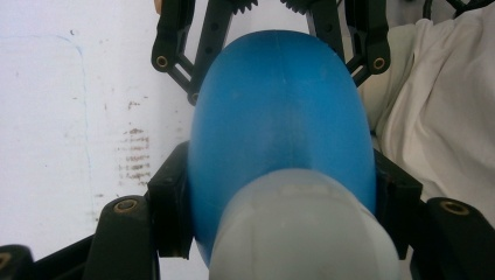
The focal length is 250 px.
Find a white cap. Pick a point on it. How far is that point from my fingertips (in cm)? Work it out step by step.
Where the fingertips would meet: at (270, 155), depth ≈ 11.2 cm
White cap: at (299, 232), depth ≈ 5.2 cm
Ahead = object depth - fingertip depth = 5.2 - 11.2 = -6.0 cm
Right of the fingertips ≈ 0.0 cm
Down from the fingertips ≈ 1.3 cm
Total distance = √(ahead² + right² + down²) = √((-6.0)² + 0.0² + 1.3²) = 6.1 cm
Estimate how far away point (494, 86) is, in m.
0.310
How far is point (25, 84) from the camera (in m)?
0.315
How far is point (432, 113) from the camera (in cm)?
37.3
